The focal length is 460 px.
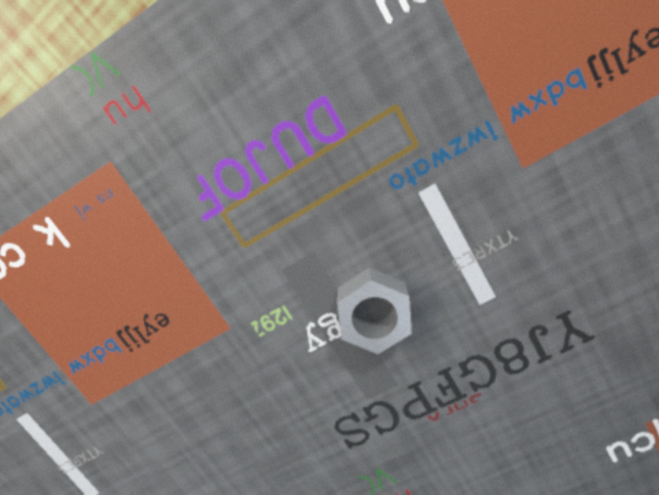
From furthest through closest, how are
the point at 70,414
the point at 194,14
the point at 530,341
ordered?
the point at 70,414 > the point at 530,341 > the point at 194,14

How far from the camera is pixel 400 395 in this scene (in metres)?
0.242

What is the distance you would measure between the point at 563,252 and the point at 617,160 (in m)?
0.045

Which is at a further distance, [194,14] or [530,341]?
[530,341]

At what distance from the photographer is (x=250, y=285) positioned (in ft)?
0.739

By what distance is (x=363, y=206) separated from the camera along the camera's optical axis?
21.2 cm

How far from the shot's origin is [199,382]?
243 millimetres

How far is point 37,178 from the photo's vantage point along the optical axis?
21.1 centimetres

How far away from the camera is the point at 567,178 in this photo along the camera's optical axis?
20.6cm

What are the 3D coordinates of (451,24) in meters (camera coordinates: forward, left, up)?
(0.188, -0.049, 0.090)

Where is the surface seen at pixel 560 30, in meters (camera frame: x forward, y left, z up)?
(0.188, -0.092, 0.087)

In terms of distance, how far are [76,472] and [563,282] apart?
0.283m

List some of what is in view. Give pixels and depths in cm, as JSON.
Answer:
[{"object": "nut", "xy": [383, 327], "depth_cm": 22.1}]

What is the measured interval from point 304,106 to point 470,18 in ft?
0.247

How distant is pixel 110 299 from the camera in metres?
0.229

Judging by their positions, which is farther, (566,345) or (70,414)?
(70,414)

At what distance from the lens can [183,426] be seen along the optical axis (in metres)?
0.252

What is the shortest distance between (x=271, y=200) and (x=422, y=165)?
69mm
